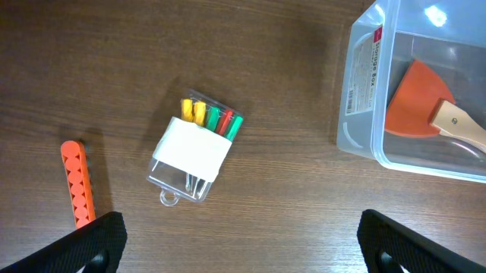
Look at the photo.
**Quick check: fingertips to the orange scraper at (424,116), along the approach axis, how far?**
21.8 centimeters

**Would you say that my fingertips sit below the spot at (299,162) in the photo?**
yes

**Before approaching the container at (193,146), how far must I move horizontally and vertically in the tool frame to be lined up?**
5.3 centimeters left, then 5.2 centimeters down

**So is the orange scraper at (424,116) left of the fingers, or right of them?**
right

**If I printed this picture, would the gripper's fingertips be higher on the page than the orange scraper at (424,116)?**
no

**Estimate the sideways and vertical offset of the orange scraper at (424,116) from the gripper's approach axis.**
22.7 centimeters right, then 4.0 centimeters down

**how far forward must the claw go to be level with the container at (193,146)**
15.9 centimeters

